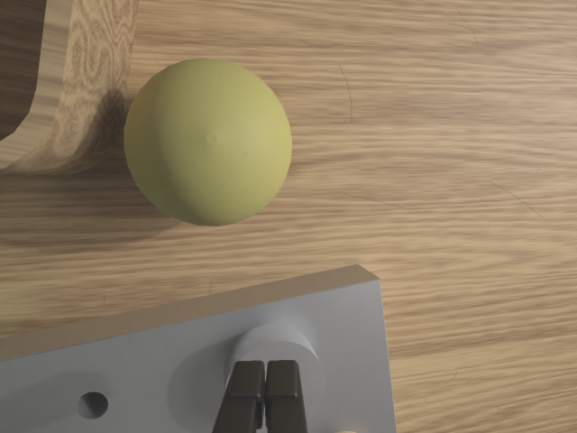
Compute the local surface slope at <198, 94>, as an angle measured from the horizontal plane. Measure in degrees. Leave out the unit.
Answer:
24
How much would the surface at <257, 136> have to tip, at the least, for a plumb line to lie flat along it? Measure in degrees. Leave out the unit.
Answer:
64
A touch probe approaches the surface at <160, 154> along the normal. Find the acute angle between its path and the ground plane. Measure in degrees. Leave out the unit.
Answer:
55
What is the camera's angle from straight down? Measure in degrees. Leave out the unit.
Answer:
14
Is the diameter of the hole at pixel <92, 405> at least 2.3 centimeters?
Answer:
nope
